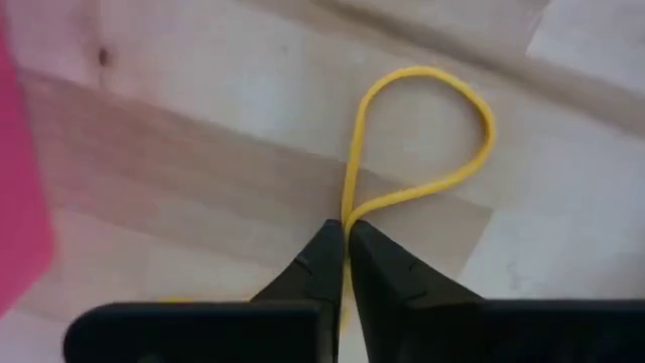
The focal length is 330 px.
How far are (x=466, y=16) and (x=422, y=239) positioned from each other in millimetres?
59

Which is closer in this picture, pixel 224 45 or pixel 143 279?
pixel 224 45

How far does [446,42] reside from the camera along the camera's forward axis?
79mm

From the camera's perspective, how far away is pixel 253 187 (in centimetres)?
9.4

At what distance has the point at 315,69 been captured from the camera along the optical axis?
0.082 m

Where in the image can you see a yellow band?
[423,132]

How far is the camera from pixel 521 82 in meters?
0.082

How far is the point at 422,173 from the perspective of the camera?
9.1 centimetres

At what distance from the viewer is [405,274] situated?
0.069 metres

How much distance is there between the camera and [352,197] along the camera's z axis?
0.095 m

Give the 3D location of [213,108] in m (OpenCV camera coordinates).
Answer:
(-0.028, -0.019, 0.086)

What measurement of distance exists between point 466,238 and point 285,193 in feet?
0.178

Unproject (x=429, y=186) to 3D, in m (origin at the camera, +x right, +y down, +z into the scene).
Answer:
(0.030, 0.002, 0.092)

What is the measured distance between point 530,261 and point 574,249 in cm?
1.3

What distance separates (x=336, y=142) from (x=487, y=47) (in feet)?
0.143

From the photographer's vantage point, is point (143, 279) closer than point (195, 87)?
No

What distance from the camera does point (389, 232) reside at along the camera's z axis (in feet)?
0.324
